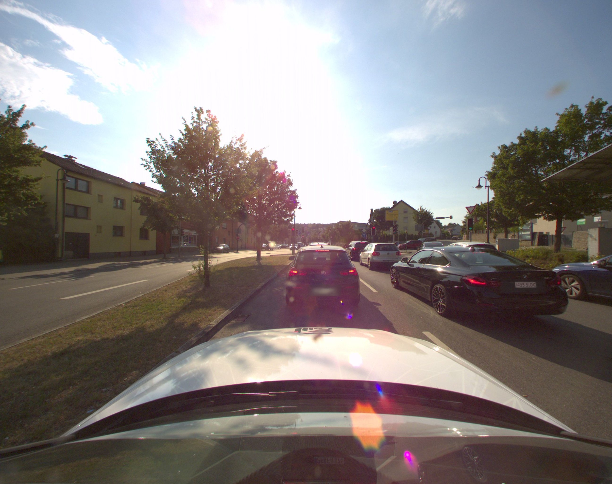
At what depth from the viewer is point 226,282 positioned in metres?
8.21

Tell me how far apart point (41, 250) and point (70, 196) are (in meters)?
4.41

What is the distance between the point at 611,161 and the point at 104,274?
23140 millimetres

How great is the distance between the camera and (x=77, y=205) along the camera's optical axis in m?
18.6

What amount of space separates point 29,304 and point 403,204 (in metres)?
72.8

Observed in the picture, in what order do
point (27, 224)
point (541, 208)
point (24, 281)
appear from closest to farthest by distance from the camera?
point (24, 281)
point (541, 208)
point (27, 224)

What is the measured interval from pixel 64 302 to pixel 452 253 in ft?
32.0

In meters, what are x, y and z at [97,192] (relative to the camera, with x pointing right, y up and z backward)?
(-18.95, 4.27, -20.36)

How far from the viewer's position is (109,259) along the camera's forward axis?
67.3 ft

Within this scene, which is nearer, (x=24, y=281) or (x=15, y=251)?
(x=24, y=281)

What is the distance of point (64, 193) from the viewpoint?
692 inches

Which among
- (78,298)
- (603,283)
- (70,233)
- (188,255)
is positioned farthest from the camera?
(188,255)

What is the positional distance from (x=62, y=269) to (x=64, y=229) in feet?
18.5

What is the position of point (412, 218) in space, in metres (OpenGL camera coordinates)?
(30.01, 6.58, -67.51)

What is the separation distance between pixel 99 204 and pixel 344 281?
25561mm

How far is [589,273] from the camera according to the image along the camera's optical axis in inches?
213

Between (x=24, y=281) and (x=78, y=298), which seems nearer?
(x=78, y=298)

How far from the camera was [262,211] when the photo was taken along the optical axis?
15127 mm

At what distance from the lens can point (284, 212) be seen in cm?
1878

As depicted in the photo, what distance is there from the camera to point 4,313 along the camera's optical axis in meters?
5.13

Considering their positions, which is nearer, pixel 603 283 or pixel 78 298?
pixel 603 283

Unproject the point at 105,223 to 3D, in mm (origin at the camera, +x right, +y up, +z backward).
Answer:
(-18997, 1566, -21203)

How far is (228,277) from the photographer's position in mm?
9113
